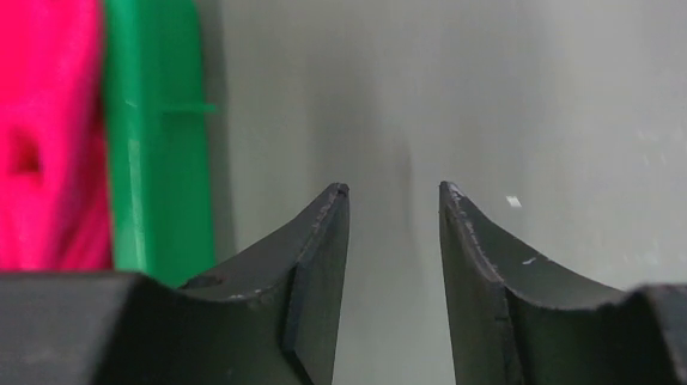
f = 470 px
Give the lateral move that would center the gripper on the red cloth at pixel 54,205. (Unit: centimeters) Roughly 9.0cm to the left for the red cloth at pixel 54,205.
